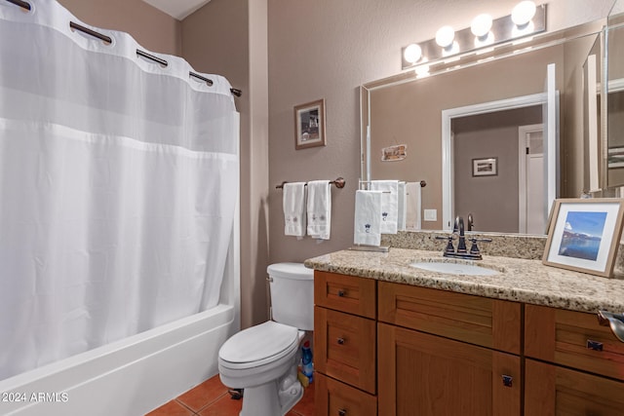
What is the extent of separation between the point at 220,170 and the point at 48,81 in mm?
895

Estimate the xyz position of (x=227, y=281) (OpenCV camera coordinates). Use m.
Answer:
(-0.60, 0.52, 2.02)

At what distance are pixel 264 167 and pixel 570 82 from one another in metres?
1.72

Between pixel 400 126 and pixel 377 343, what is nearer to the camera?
pixel 377 343

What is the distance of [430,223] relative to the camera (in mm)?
1487

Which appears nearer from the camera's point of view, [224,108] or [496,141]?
[496,141]

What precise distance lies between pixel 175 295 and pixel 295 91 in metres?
1.55

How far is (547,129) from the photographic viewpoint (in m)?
1.22

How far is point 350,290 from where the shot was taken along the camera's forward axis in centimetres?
112

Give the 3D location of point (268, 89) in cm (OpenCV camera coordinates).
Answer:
(-33, -89, 213)

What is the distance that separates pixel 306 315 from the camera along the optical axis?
1646 mm

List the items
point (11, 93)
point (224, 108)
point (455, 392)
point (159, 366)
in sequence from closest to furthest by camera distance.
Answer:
point (455, 392) < point (11, 93) < point (159, 366) < point (224, 108)

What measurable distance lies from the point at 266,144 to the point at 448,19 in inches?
52.5

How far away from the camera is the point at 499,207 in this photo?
4.33 ft

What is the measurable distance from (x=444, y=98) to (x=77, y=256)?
194cm

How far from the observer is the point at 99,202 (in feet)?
4.58

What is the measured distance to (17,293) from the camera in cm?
117

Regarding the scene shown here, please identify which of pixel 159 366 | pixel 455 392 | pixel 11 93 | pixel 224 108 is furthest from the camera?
pixel 224 108

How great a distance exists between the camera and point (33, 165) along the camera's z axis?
1185mm

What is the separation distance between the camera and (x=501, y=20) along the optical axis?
129cm

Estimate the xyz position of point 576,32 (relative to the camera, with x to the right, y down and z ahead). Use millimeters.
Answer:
(1081, -717, 1160)

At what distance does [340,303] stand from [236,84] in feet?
5.66
